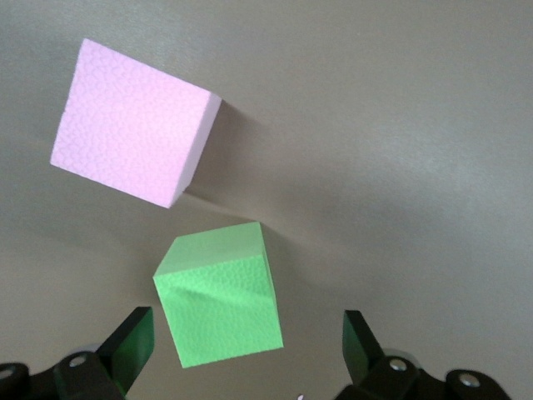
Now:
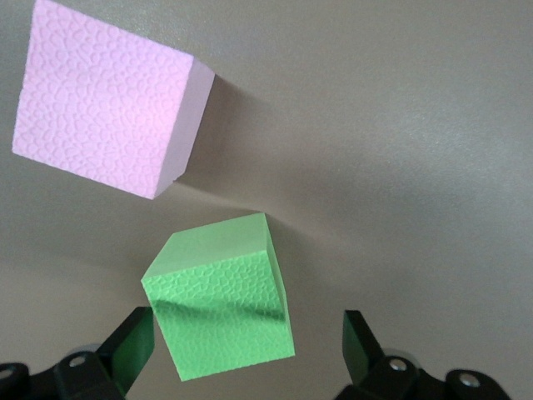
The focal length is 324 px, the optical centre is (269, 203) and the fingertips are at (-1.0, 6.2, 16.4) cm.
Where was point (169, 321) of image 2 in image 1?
[175, 314]
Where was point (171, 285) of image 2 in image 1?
[180, 282]
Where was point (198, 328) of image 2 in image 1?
[200, 321]
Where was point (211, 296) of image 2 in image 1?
[213, 292]
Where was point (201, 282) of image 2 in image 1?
[206, 280]
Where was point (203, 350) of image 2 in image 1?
[203, 340]
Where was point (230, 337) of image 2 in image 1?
[227, 330]
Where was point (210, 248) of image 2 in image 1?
[213, 251]
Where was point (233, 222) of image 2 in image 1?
[232, 229]
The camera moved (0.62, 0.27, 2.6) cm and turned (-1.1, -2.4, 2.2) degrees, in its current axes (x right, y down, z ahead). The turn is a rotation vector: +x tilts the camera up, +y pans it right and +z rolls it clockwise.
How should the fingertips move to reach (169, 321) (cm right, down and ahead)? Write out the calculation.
Match in image 1: (175, 314)
Lens distortion: small
Without the rotation = (175, 314) rotated by (1.1, 2.4, -2.2) degrees = (194, 309)
Parallax in x = 194 - 169 = 25 px
Pixels from centre = 194 - 269 = -75 px
Depth = (focal length × move right - pixels from centre × move ahead) / parallax = (324 × 0.62 - (-75) × 2.6) / 25 = (200.88 - (-195)) / 25 = 395.88 / 25 = 15.8 cm
Right of the camera = (x - centre x) × depth / focal length = (169 - 269) × 15.8 / 324 = -4.9 cm
Down from the camera = (y - centre y) × depth / focal length = (321 - 203) × 15.8 / 324 = 5.8 cm
Offset = (right, down, depth) - fingertips = (-4.9, 5.8, 15.8) - (-1.0, 6.2, 16.4) = (-3.9, -0.4, -0.6) cm
Between the fingers? maybe
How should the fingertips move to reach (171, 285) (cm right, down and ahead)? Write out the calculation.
Match in image 1: (180, 282)
Lens distortion: small
Without the rotation = (180, 282) rotated by (1.1, 2.4, -2.2) degrees = (198, 278)
Parallax in x = 198 - 171 = 27 px
Pixels from centre = 198 - 269 = -71 px
Depth = (focal length × move right - pixels from centre × move ahead) / parallax = (324 × 0.62 - (-71) × 2.6) / 27 = (200.88 - (-184.6)) / 27 = 385.48 / 27 = 14.3 cm
Right of the camera = (x - centre x) × depth / focal length = (171 - 269) × 14.3 / 324 = -4.3 cm
Down from the camera = (y - centre y) × depth / focal length = (285 - 203) × 14.3 / 324 = 3.6 cm
Offset = (right, down, depth) - fingertips = (-4.3, 3.6, 14.3) - (-1.0, 6.2, 16.4) = (-3.3, -2.6, -2.1) cm
Between the fingers? no
